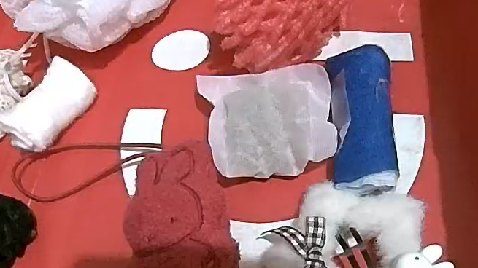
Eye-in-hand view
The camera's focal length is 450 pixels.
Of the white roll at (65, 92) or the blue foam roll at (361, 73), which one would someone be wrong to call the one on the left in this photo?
The blue foam roll.

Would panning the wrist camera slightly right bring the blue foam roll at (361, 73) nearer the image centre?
Yes.

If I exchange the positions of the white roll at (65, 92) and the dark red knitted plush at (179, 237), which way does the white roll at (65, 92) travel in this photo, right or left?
Right.

